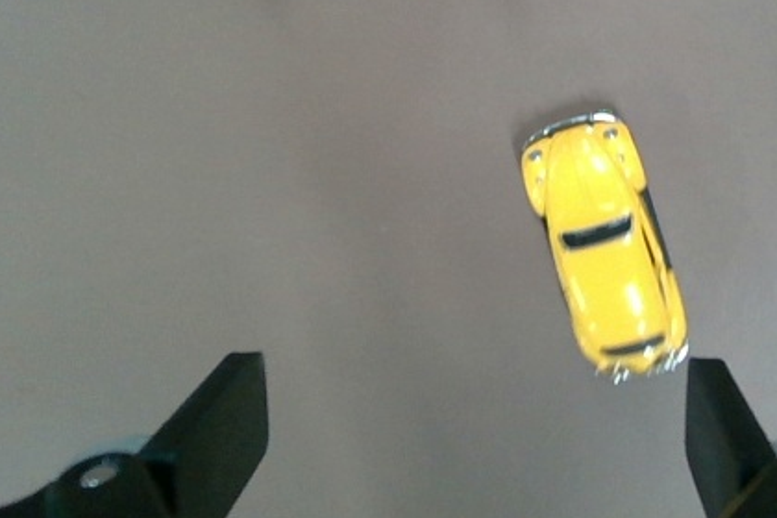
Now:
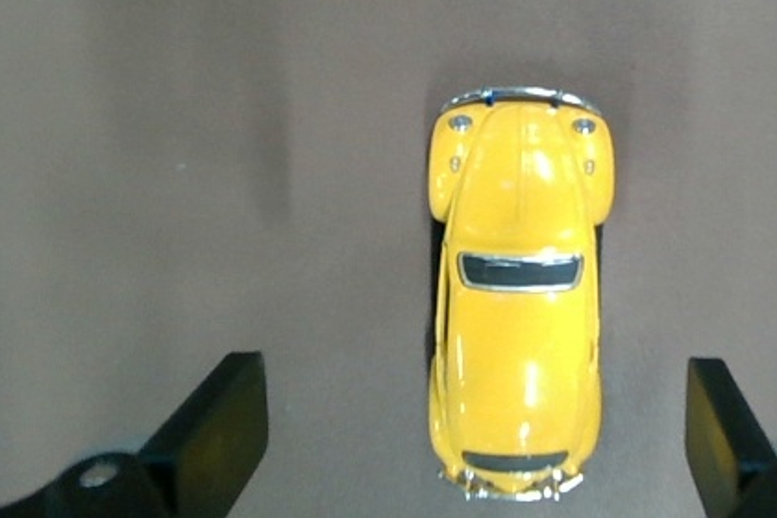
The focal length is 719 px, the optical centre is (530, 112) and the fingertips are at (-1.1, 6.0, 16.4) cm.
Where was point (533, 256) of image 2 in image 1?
[603, 221]
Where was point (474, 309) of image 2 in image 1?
[578, 264]
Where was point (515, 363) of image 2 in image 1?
[614, 289]
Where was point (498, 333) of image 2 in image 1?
[597, 274]
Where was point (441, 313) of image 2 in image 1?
[560, 272]
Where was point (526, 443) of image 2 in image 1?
[638, 334]
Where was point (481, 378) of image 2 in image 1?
[597, 304]
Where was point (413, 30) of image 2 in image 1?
[491, 106]
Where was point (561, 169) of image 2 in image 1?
[603, 163]
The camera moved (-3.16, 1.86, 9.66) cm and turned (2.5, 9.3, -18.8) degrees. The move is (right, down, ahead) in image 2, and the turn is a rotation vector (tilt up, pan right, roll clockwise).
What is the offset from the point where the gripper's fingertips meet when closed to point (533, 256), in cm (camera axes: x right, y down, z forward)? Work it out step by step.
In image 1: (603, 221)
Lens distortion: small
Corrected for the turn = (603, 221) rotated by (-2.5, -9.3, 18.8) degrees = (444, 252)
Parallax in x = 444 − 533 = -89 px
Pixels from centre = 444 − 530 = -86 px
Depth = (focal length × move right − pixels from centre × move ahead) ÷ parallax = (719 × (-3.16) − (-86) × 9.66) ÷ (-89) = (-2272.04 − (-830.76)) ÷ (-89) = -1441.28 ÷ (-89) = 16.2 cm
Right of the camera = (x − centre x) × depth ÷ focal length = (533 − 530) × 16.2 ÷ 719 = 0.1 cm
Down from the camera = (y − centre y) × depth ÷ focal length = (256 − 112) × 16.2 ÷ 719 = 3.2 cm
Offset = (right, down, depth) − fingertips = (0.1, 3.2, 16.2) − (-1.1, 6.0, 16.4) = (1.2, -2.8, -0.2) cm
Would closing now pinch that exact spot? no
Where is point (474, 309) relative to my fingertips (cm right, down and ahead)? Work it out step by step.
In image 1: (578, 264)
Lens distortion: small
Corrected for the turn = (578, 264) rotated by (-2.5, -9.3, 18.8) degrees = (405, 286)
Parallax in x = 405 − 474 = -69 px
Pixels from centre = 405 − 530 = -125 px
Depth = (focal length × move right − pixels from centre × move ahead) ÷ parallax = (719 × (-3.16) − (-125) × 9.66) ÷ (-69) = (-2272.04 − (-1207.5)) ÷ (-69) = -1064.54 ÷ (-69) = 15.4 cm
Right of the camera = (x − centre x) × depth ÷ focal length = (474 − 530) × 15.4 ÷ 719 = -1.2 cm
Down from the camera = (y − centre y) × depth ÷ focal length = (309 − 112) × 15.4 ÷ 719 = 4.2 cm
Offset = (right, down, depth) − fingertips = (-1.2, 4.2, 15.4) − (-1.1, 6.0, 16.4) = (-0.1, -1.8, -1.0) cm
Would closing now pinch that exact spot? no
